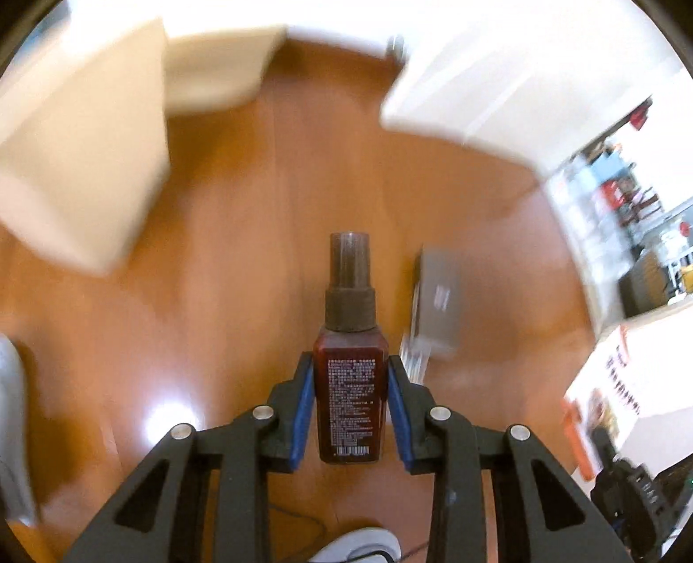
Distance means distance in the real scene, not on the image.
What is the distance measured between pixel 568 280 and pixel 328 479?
2.873 feet

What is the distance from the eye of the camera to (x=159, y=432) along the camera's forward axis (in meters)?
0.208

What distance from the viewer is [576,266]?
742 mm

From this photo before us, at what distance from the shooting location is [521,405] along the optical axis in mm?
405

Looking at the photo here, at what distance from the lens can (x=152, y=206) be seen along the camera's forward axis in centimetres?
29.0

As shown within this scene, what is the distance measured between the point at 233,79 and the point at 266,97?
0.105 m

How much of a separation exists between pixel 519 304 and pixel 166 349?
61.9 cm

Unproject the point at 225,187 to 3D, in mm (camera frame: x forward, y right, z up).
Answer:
(339, -169, 133)

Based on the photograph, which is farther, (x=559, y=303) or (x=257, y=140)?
(x=559, y=303)

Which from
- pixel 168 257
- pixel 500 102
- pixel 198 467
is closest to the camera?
pixel 198 467

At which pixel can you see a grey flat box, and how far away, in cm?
(439, 293), 36.9 cm

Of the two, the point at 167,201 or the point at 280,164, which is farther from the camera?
the point at 280,164

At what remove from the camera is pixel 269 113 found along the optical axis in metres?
0.423

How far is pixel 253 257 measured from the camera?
1.053 ft

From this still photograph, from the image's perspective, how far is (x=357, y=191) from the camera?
1.387 ft

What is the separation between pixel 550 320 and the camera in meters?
0.535

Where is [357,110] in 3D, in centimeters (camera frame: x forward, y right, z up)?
(51.8, 2.4, 38.0)

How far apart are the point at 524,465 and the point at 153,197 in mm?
425
